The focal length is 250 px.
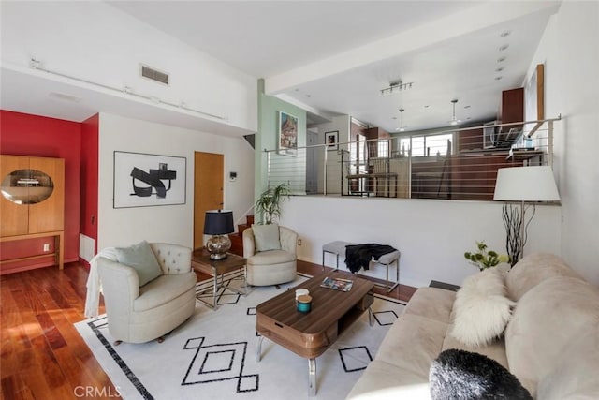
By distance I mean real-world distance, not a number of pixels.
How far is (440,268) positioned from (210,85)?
15.1 ft

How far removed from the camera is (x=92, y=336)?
2.38 metres

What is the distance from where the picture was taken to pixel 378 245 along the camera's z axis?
12.4 ft

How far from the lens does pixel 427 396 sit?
3.76 feet

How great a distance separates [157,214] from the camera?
4.68 m

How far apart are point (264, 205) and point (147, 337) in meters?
3.11

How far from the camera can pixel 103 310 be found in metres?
2.90

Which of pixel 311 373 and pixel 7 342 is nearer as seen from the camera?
pixel 311 373

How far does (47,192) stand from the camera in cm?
411

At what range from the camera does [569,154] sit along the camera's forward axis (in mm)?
2307

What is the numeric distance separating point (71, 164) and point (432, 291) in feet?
19.4

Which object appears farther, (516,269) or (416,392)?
(516,269)

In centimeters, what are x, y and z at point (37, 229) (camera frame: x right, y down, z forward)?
(-413, 46, 403)

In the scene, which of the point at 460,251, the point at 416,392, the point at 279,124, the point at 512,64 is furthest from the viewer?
the point at 279,124

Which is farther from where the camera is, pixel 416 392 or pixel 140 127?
pixel 140 127

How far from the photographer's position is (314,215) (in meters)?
4.69

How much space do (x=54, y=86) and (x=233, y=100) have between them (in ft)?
8.13

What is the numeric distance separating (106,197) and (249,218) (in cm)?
273

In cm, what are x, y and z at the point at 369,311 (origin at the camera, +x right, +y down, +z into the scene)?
(73, 117, 268)

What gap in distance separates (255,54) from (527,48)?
13.2ft

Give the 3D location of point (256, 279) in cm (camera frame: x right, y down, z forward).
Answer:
(-57, 107, 343)

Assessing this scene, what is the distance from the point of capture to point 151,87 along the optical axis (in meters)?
3.65

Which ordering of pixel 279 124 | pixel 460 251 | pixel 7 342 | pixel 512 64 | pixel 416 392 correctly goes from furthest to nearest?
pixel 279 124
pixel 512 64
pixel 460 251
pixel 7 342
pixel 416 392
